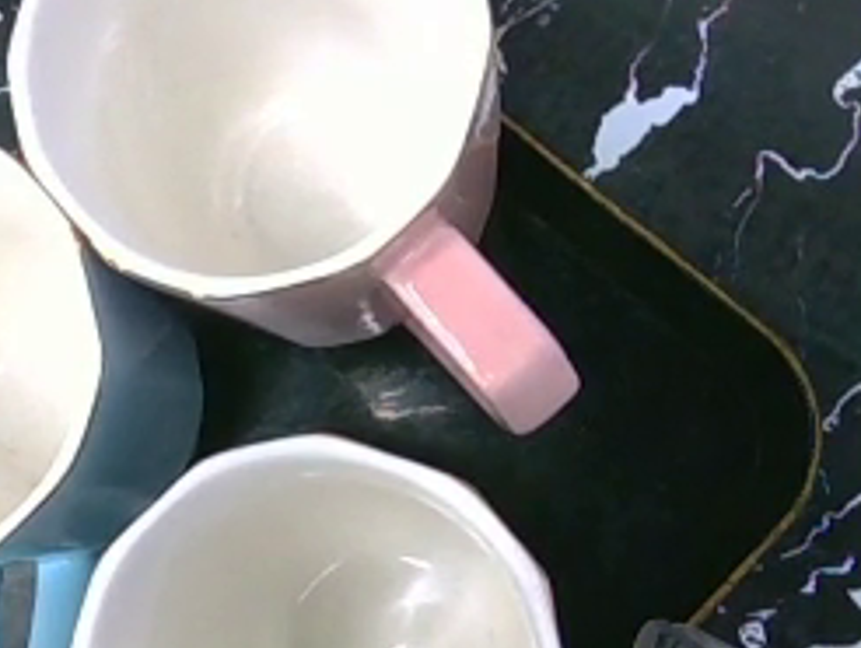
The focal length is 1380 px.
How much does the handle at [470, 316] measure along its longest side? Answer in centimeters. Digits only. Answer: 4
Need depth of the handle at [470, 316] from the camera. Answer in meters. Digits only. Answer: 0.23
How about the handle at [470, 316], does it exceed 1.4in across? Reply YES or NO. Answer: NO.
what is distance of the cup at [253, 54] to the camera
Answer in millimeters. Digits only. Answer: 298
